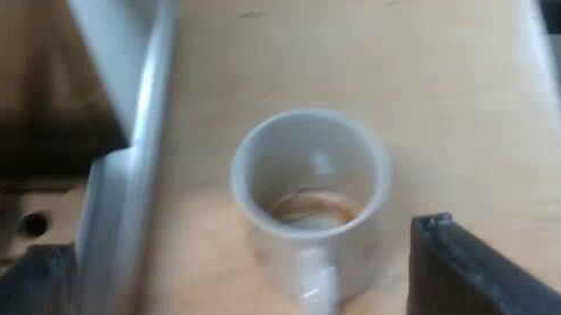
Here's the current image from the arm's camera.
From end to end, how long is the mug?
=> about 11.6 centimetres
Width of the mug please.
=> about 7.9 centimetres
